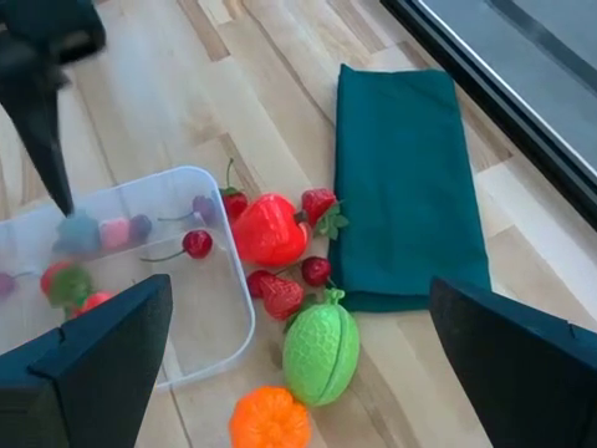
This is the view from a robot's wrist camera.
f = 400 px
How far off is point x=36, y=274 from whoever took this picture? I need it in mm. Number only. 334
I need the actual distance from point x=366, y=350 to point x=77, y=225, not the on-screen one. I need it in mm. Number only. 237
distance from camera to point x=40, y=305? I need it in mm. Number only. 323
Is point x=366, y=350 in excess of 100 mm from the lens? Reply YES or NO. YES.
